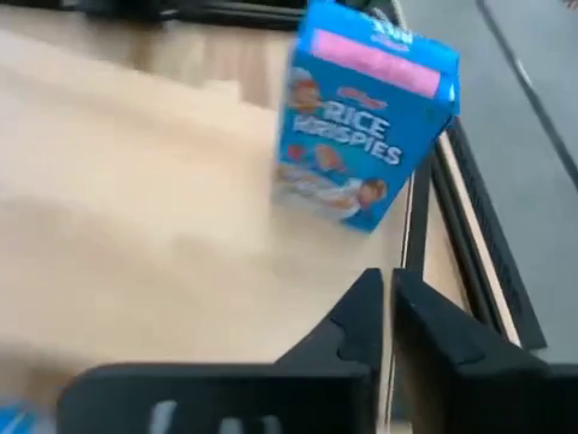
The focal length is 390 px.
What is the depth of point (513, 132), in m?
2.018
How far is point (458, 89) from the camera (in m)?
0.162
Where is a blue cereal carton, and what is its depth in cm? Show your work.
Position in the image: (371, 100)
Endpoints: (286, 92), (430, 147)
Size in pixels = √((430 − 286)² + (147 − 92)²) = 154 px
Real size ≈ 6.9 cm
Distance from the camera = focal length × real size ÷ size in pixels = 390 × 6.9 ÷ 154 = 17.5 cm
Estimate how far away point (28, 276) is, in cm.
20.4
